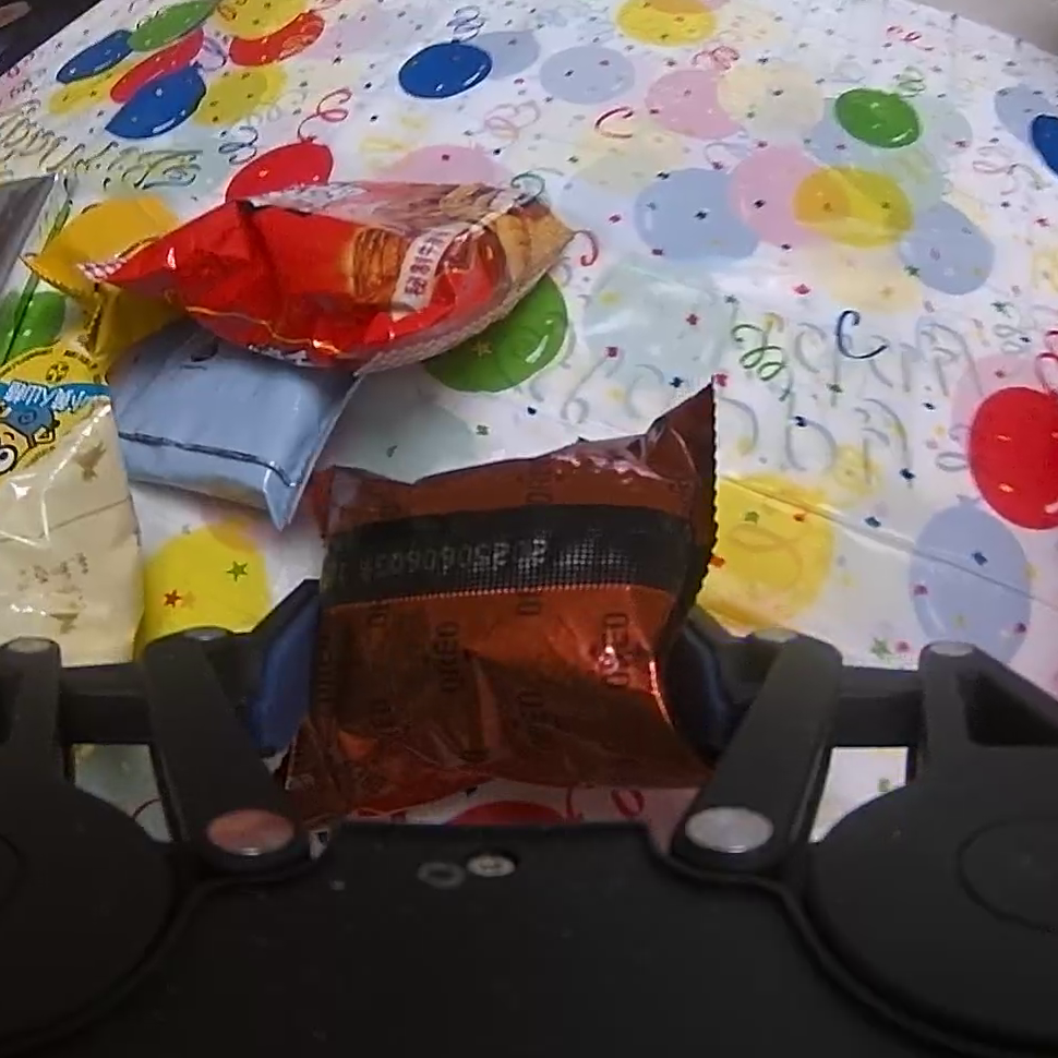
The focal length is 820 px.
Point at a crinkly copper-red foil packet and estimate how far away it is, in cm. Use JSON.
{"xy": [512, 594], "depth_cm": 11.5}
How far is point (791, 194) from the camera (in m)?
0.265
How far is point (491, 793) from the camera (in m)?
0.148
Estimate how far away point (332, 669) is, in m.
0.122
